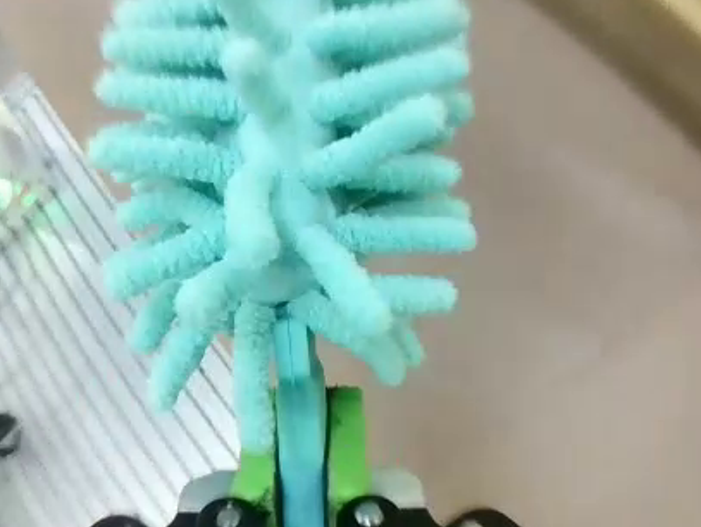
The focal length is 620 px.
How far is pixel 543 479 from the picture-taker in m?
0.485

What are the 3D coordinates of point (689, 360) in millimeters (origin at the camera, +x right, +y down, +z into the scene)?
(294, 83, 478)

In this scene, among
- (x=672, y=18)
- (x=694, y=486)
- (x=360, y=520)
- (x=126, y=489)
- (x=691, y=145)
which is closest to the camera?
(x=360, y=520)

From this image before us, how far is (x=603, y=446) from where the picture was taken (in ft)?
1.575

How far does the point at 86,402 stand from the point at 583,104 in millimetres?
679

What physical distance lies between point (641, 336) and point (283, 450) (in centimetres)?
45.9

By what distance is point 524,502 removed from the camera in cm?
48.4

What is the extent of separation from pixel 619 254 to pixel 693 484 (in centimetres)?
21.2

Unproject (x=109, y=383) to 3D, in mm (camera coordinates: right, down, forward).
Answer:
(-306, 154, 743)

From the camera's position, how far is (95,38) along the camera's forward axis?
684 millimetres

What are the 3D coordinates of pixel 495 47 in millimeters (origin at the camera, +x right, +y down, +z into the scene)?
(144, -210, 573)

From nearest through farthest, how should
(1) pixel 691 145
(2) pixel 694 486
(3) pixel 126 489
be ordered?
(2) pixel 694 486 < (1) pixel 691 145 < (3) pixel 126 489

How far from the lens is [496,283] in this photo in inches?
20.81

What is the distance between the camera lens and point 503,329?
1.704 ft

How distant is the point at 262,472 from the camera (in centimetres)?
11.3

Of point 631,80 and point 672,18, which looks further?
point 631,80

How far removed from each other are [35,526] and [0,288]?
0.347 meters

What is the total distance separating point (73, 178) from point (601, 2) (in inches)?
28.25

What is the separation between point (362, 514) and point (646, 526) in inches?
18.50

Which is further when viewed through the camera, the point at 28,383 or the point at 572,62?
the point at 28,383

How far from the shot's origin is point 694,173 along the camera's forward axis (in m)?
0.508

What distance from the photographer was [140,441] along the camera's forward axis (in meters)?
0.717

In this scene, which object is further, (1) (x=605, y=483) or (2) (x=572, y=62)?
(2) (x=572, y=62)
